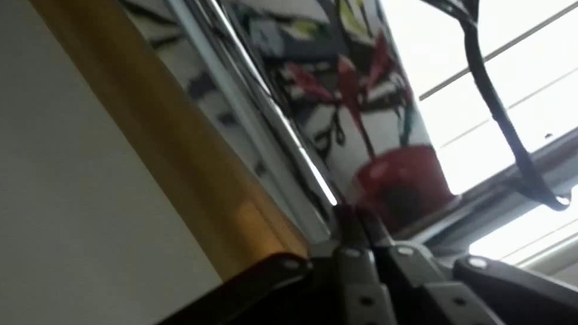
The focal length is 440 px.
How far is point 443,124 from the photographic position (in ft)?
3.629

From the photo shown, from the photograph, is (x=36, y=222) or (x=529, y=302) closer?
(x=529, y=302)

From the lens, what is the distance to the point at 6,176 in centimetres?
113.8

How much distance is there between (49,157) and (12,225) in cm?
20.8

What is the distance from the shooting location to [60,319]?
111.6 cm

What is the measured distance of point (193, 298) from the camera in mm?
1123

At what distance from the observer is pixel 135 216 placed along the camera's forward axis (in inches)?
44.21

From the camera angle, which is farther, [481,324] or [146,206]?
[146,206]

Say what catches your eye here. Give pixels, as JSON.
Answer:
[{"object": "towel", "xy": [298, 34]}, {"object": "top rod", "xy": [488, 206]}]

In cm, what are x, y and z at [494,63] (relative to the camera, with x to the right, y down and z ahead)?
(48.8, -23.6, 107.4)

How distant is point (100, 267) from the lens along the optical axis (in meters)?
1.120

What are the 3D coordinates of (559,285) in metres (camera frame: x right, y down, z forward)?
(0.069, 0.032, 0.113)

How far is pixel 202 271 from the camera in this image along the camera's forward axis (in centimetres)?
112.2

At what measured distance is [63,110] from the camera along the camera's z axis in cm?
113.5

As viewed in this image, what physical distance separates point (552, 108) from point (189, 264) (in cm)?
99.2

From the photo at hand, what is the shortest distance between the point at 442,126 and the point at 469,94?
9.6cm

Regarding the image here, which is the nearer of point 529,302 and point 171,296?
point 529,302

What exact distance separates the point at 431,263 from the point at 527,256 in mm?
1093
